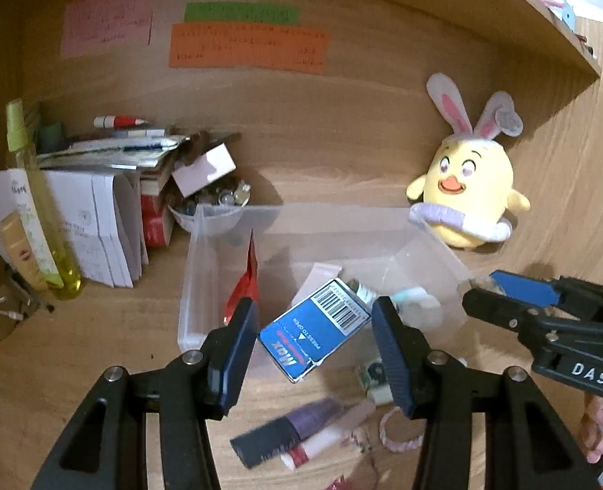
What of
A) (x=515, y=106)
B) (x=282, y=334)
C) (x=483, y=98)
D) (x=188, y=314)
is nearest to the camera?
(x=282, y=334)

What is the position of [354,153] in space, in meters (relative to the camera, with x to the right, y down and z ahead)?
(0.083, -0.143, 0.414)

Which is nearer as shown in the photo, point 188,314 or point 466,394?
point 466,394

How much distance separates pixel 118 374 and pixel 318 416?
0.161 m

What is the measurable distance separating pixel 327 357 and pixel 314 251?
232 mm

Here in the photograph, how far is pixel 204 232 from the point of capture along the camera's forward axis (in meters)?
0.276

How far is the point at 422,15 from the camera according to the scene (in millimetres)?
282

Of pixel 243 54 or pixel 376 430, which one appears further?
pixel 243 54

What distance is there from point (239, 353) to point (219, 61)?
0.348m

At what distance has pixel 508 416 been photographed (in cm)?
4.7

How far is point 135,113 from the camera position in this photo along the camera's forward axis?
0.298 metres

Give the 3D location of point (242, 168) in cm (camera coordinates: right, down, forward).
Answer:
(-8.7, -11.0, 38.8)

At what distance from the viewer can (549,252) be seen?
0.993 ft

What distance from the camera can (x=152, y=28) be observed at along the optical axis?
0.774ft

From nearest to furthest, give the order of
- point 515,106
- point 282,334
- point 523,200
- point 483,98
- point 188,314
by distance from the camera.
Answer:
point 282,334 → point 188,314 → point 523,200 → point 515,106 → point 483,98

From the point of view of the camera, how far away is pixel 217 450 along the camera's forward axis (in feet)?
0.525

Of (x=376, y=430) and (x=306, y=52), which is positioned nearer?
(x=376, y=430)

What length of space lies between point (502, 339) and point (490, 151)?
0.869 ft

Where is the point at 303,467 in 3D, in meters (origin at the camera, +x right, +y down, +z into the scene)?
(-0.001, 0.163, 0.158)

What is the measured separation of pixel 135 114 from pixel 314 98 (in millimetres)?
250

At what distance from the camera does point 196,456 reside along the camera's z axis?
4.3 cm

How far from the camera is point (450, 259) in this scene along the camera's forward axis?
26.6 cm
